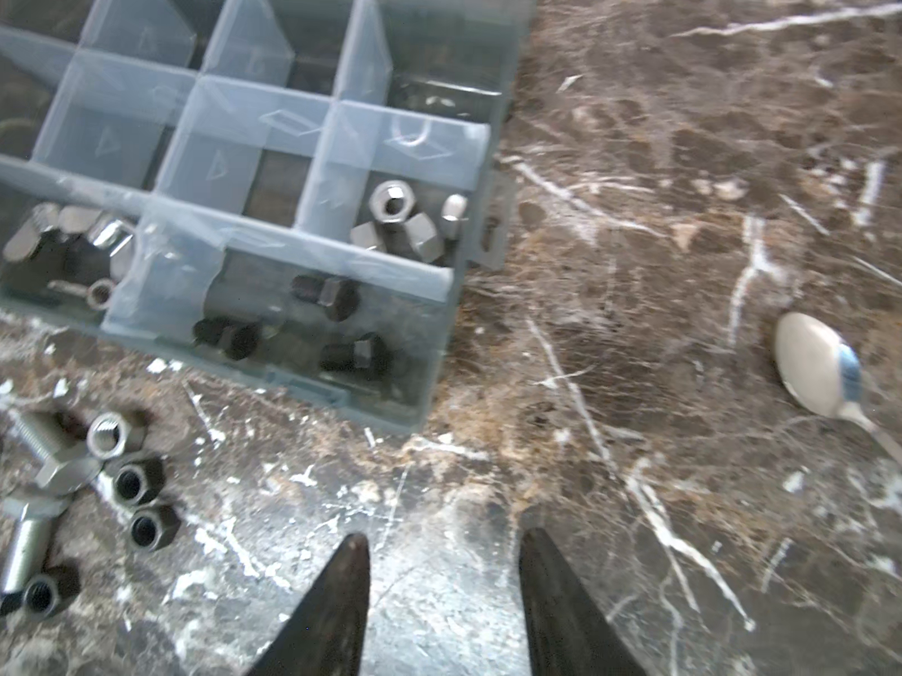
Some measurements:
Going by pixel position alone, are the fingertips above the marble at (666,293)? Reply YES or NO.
NO.
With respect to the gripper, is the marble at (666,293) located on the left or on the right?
Right!
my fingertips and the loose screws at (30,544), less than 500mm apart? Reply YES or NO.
YES
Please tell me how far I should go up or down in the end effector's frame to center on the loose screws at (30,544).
Move 99mm down.
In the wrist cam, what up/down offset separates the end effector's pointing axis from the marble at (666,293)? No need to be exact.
Target offset 13mm up.
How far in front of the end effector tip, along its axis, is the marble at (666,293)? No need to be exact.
Around 132mm to go.
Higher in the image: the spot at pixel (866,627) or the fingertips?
The fingertips are higher in the image.
